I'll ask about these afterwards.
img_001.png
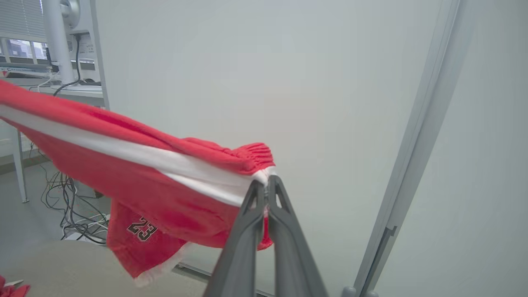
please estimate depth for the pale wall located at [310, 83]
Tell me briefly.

Somewhere near 44.7 centimetres.

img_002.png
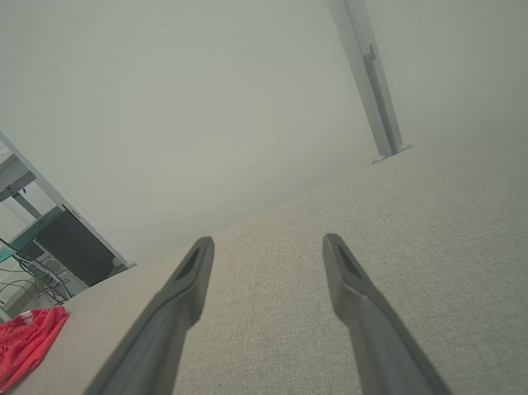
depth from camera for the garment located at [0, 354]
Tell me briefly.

Somewhere near 42.9 centimetres.

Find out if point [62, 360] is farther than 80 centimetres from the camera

No

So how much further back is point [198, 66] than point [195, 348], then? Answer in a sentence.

That's about 40.7 centimetres.

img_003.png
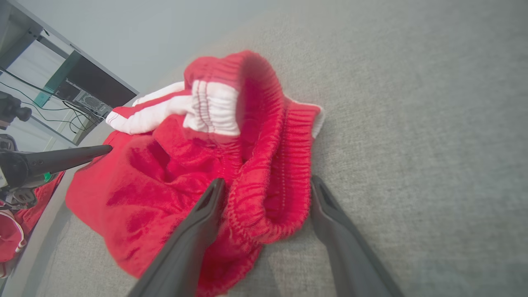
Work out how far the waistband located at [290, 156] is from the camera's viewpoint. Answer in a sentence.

The camera is 10.0 centimetres from the waistband located at [290, 156].

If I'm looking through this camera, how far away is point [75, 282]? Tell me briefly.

Approximately 18.7 centimetres.

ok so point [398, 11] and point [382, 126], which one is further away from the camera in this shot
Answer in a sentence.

My answer is point [398, 11].

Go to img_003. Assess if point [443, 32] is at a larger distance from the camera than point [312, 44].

No

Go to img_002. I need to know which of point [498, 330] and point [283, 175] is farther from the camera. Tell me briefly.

Looks like point [283, 175].

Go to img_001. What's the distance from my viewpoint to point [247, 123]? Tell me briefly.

Estimated at 51.8 centimetres.

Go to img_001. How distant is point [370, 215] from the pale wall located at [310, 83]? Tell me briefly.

Close to 35.9 centimetres.

